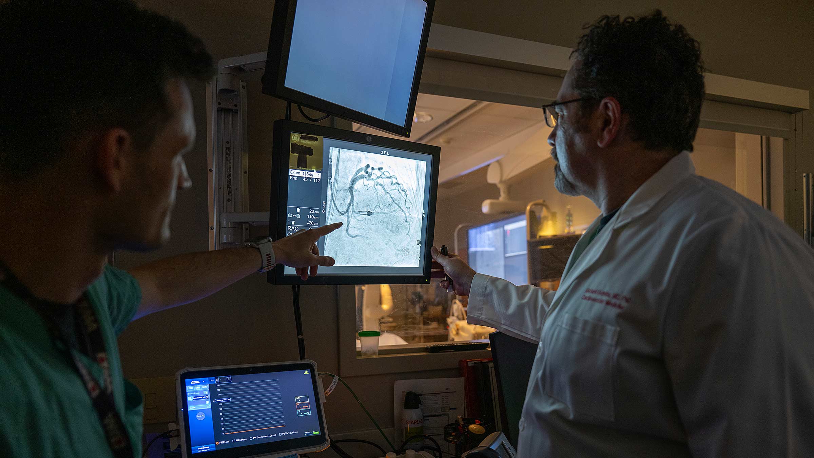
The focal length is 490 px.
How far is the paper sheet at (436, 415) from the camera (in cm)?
183.9
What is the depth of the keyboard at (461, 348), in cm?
195.4
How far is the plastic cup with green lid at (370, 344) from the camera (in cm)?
181.6
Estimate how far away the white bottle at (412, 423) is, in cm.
173.4
